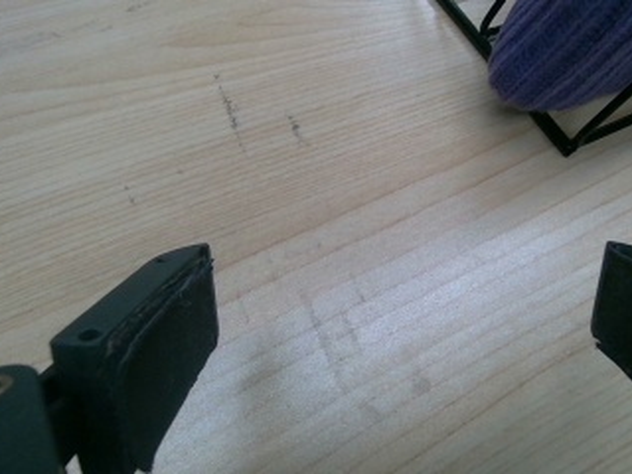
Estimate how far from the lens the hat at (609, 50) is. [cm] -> Looks like 11.9 cm.
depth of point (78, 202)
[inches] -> It's about 6.3 in away.
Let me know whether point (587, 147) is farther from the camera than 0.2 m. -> no
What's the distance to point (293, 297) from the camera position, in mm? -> 140 mm.
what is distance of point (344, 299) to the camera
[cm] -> Estimated at 13.8 cm.
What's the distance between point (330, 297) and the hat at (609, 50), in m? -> That's roughly 0.113 m.
